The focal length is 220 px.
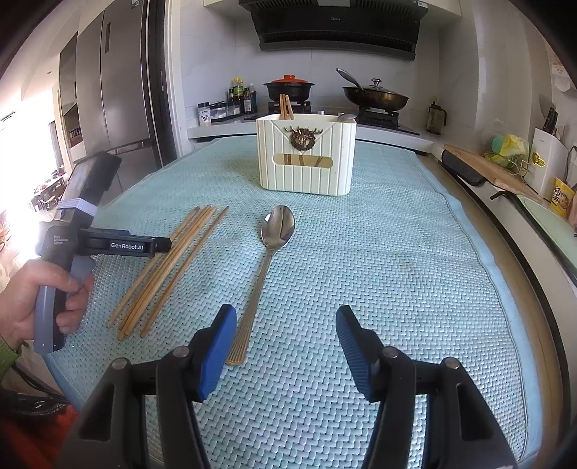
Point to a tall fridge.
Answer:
[115, 108]

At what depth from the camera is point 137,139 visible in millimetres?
840

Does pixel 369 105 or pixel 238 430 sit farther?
pixel 369 105

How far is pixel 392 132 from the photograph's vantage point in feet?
2.110

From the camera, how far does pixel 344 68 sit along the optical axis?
920 mm

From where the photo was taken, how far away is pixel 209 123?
855mm

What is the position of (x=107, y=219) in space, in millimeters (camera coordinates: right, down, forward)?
(-361, -62, 340)

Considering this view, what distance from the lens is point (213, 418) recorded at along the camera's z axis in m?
0.112

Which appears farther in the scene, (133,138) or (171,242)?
(133,138)

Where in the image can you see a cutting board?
[490, 170]

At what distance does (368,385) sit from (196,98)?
115.9cm

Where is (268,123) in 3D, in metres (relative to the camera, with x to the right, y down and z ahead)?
(-0.025, -0.193, 0.300)

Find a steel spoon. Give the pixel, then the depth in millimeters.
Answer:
(269, 260), 237 millimeters

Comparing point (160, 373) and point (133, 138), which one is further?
point (133, 138)

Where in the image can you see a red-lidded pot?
(289, 87)

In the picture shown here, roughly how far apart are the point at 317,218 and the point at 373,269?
10.8cm

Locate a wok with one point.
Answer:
(375, 96)

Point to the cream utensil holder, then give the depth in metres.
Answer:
(307, 155), 0.323 metres

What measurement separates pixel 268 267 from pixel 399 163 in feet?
1.731

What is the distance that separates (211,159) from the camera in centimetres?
57.0

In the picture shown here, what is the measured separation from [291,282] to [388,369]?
152 mm

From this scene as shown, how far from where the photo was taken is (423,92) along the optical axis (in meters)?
0.855

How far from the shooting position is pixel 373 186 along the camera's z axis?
38.1cm
